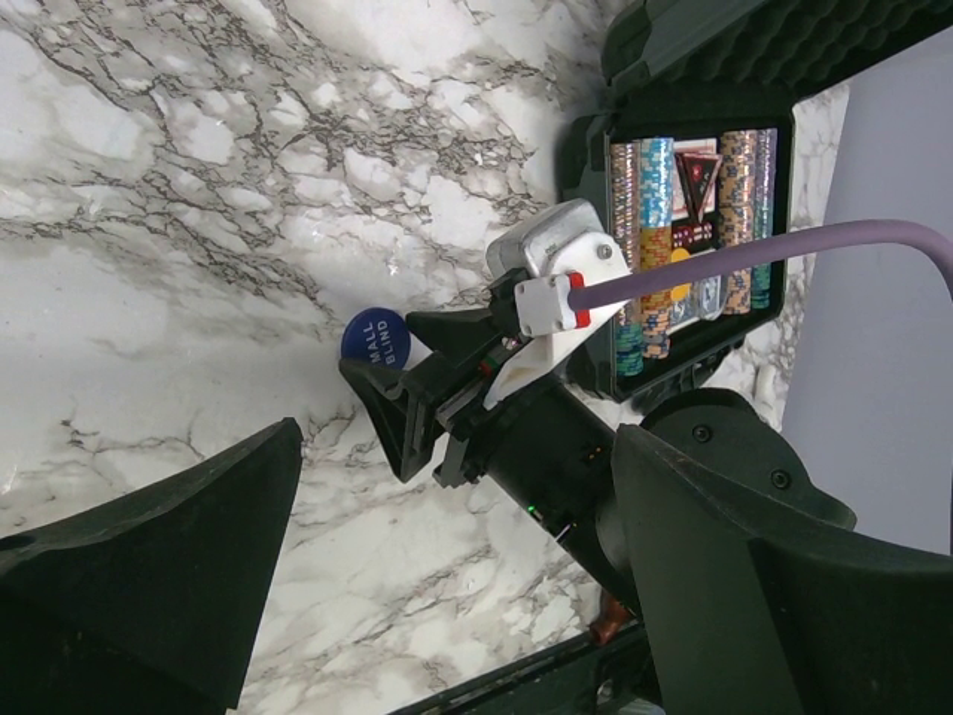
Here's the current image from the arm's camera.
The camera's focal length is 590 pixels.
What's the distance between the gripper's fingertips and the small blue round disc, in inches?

about 9 inches

